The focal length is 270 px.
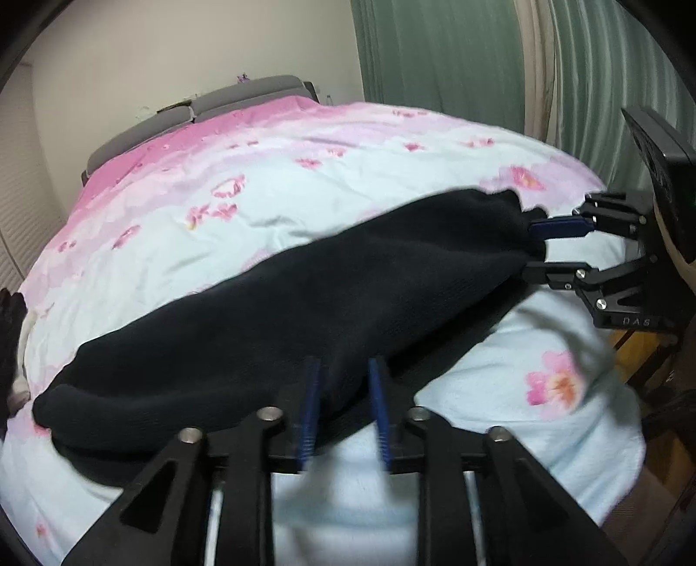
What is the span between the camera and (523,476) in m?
0.049

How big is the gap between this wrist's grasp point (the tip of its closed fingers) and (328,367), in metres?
0.013

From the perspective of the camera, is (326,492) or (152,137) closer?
(326,492)

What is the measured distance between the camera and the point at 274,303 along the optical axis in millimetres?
178

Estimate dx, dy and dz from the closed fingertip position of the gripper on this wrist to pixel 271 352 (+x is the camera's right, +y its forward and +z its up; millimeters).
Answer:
(-43, 21, 2)

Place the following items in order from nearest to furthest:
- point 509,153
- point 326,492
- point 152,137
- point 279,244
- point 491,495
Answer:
point 491,495, point 326,492, point 279,244, point 509,153, point 152,137

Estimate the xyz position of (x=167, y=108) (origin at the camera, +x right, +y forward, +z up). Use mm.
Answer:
(-1316, 1281, 1390)

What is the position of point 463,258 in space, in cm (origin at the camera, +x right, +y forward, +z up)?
(8.9, 18.4, 2.8)

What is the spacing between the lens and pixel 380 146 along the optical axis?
1.654 ft

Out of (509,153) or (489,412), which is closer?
(489,412)

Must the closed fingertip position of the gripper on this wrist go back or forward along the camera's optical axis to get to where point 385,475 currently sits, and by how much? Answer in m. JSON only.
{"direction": "back", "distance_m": 0.026}

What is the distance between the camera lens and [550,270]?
14.3cm

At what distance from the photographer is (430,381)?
146mm

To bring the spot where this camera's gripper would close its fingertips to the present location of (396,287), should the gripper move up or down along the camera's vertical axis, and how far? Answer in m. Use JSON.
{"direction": "up", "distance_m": 0.040}

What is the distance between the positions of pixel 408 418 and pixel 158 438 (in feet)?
0.458

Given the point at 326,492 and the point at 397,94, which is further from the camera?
the point at 397,94

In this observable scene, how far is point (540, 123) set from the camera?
2.974 feet

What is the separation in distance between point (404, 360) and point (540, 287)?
0.153m

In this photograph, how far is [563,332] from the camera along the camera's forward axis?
0.152 metres

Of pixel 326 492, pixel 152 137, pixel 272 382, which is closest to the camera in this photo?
pixel 326 492

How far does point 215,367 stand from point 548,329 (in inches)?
9.17

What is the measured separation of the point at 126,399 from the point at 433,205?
0.286 meters

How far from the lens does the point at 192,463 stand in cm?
5.3

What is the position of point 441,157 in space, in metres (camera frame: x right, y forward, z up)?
(0.188, 0.443, 0.267)

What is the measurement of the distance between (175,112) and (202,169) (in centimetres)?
155.5

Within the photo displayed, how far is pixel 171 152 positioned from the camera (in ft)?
3.220

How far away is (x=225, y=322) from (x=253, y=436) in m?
0.113
